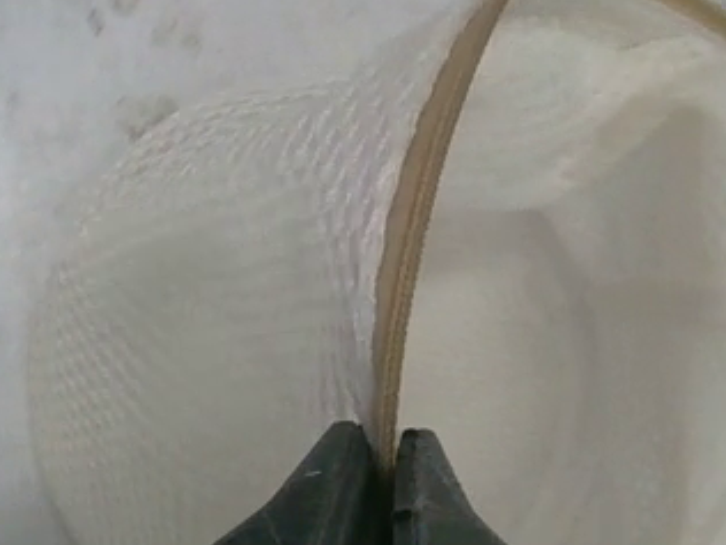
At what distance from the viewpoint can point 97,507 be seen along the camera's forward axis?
0.23 m

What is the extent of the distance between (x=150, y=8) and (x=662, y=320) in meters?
0.16

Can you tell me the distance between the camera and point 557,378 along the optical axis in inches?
10.51

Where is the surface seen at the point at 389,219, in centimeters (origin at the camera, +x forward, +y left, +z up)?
(14.1, -0.4, 0.7)

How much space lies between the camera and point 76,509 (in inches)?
9.21

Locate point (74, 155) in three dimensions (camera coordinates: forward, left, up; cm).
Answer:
(25.8, 7.2, 2.9)

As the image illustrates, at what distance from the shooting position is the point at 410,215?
5.53 inches

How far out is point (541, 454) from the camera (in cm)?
26.7

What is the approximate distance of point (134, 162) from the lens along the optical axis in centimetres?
25.2

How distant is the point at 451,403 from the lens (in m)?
0.27

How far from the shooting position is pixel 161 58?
0.886 ft

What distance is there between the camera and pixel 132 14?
0.27m

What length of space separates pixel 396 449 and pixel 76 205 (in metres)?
0.15

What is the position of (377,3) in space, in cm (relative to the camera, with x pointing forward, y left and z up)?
(29.8, -0.5, 7.9)
